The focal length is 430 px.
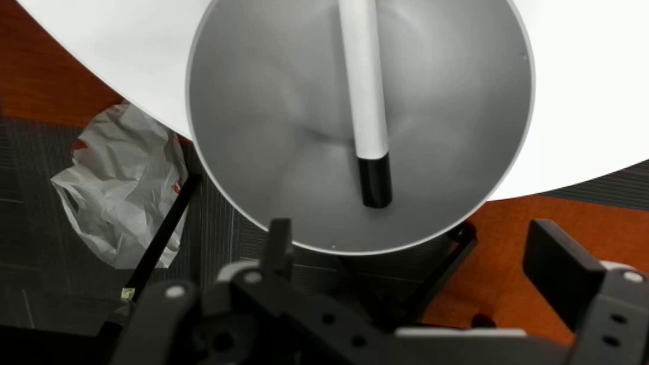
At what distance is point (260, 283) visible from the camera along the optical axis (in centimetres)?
11.2

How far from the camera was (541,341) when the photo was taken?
0.094m

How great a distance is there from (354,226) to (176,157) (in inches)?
35.10

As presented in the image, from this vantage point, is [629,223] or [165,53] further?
[629,223]

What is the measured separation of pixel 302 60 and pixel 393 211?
0.110m

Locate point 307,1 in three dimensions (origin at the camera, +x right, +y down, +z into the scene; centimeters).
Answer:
(-0.9, -10.3, 24.6)

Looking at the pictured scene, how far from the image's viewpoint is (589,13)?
0.256 meters

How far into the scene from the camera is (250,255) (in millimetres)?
1346

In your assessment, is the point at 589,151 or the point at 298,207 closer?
the point at 298,207

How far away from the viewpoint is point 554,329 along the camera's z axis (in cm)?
151.1

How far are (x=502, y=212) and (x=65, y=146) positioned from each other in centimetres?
121.2

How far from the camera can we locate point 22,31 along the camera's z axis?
3.220ft

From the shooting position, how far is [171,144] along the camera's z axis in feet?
3.437

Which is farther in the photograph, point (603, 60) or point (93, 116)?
point (93, 116)

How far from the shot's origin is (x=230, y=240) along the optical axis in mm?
1316

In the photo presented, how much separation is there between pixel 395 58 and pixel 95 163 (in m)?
0.813

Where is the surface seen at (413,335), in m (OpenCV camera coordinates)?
(0.020, 0.034, 0.095)
